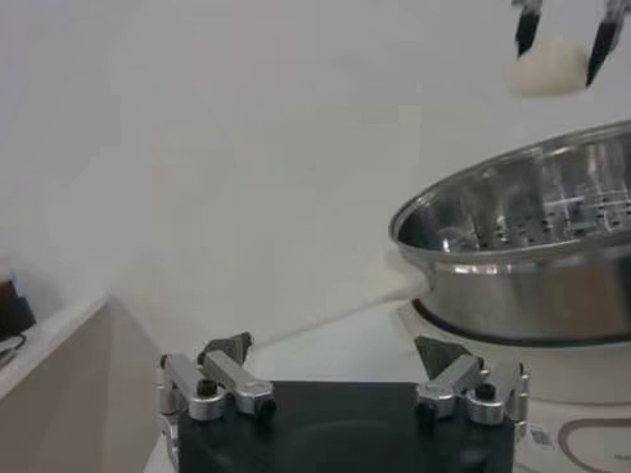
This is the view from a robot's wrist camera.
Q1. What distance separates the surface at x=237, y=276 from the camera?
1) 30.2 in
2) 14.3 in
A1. 1) 30.2 in

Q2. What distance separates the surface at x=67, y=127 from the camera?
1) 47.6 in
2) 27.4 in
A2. 2) 27.4 in

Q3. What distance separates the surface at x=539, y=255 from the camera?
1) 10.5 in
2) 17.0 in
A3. 1) 10.5 in

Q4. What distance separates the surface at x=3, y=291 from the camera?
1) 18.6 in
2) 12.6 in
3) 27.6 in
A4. 3) 27.6 in

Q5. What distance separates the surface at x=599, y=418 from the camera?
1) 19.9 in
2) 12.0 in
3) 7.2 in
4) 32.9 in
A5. 2) 12.0 in

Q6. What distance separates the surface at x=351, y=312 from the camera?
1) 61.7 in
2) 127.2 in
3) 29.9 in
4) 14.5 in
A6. 3) 29.9 in

